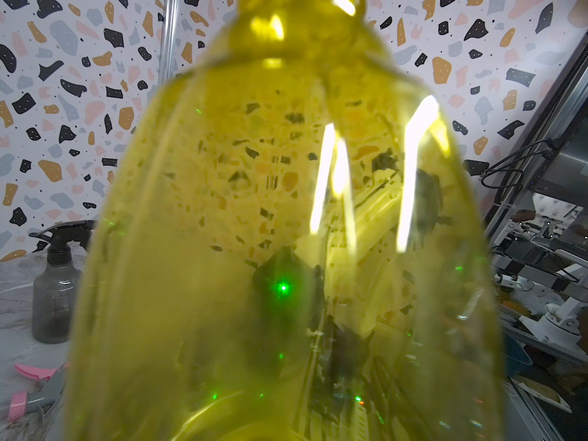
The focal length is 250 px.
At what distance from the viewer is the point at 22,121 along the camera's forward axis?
0.483m

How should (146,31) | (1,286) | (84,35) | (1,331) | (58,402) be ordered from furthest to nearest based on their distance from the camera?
(146,31), (84,35), (1,286), (1,331), (58,402)

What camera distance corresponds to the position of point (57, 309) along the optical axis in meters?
0.359

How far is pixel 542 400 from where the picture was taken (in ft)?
2.470

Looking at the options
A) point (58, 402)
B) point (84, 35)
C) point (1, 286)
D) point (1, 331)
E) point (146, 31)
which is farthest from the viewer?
point (146, 31)

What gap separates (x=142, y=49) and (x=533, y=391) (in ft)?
4.865

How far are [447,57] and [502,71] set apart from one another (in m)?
0.121

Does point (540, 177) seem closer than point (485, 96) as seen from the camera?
Yes

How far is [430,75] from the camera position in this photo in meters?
0.673

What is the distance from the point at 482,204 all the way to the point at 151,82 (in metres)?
1.023

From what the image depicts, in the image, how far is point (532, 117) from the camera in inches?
25.14

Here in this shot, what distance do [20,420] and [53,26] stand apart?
68.7cm

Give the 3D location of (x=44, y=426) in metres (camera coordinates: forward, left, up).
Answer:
(0.288, 0.336, -0.259)

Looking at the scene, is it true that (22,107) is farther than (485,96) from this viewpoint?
No

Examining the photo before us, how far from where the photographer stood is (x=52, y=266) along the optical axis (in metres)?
0.359

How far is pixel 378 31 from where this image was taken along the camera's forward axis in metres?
0.680

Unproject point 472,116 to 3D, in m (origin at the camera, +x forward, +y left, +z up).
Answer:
(0.670, -0.438, 0.241)

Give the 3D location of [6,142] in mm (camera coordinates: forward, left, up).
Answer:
(468, 607, 155)

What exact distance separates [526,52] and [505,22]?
0.258 feet

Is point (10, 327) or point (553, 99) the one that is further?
point (553, 99)

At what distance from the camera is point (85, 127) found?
2.011 ft

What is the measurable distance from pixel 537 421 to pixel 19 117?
138.7 cm

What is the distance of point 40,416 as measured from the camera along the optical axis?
0.291 m
